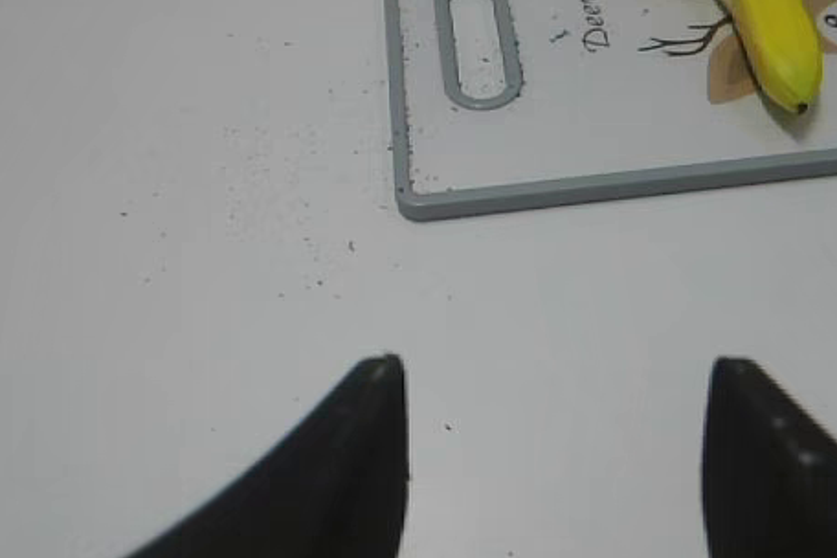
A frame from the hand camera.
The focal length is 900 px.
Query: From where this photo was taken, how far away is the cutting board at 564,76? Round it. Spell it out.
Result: Forty-six centimetres
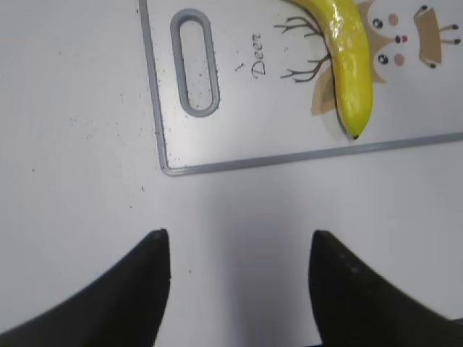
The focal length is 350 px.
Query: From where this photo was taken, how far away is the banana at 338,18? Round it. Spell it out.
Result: Thirty-three centimetres
